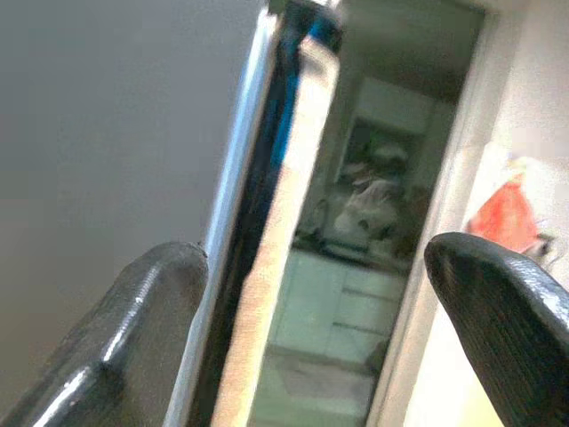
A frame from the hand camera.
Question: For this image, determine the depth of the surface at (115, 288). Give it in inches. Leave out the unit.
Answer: 2.8

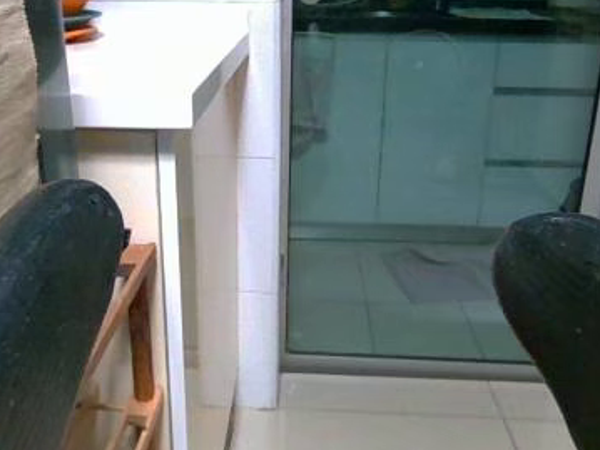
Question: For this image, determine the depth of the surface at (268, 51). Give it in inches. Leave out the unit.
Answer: 39.6

